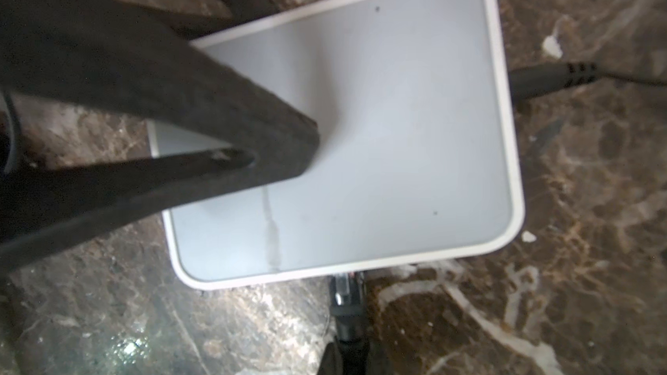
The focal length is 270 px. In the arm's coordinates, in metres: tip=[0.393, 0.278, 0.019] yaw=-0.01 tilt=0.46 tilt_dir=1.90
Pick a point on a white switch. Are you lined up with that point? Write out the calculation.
White switch: pixel (386, 142)
Spot straight below the gripper: (352, 355)
Gap right in the image ≈ 0.012 m
Gap up in the image ≈ 0.068 m
Image right, in the arm's axes = (cos(yaw), sin(yaw)) = (cos(-0.01), sin(-0.01)) = (1.000, -0.010)
Image up, in the arm's axes = (-sin(yaw), cos(yaw)) = (0.010, 1.000)
Move = gap right × image right + gap up × image up = 0.012 × (1.000, -0.010) + 0.068 × (0.010, 1.000) = (0.013, 0.068) m
Goal = tip + move = (0.393, 0.278) + (0.013, 0.068) = (0.406, 0.346) m
Length of the move = √(0.013² + 0.068²) = 0.069 m
Lined up (within 0.02 m)? 0.069 ≥ 0.02, so no
